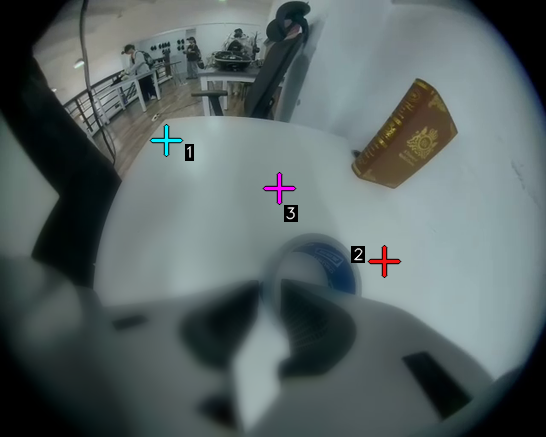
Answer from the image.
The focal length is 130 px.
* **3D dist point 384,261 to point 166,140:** 47.3 cm
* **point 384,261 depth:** 18.4 cm
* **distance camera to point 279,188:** 19.4 cm
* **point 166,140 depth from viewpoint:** 19.0 cm
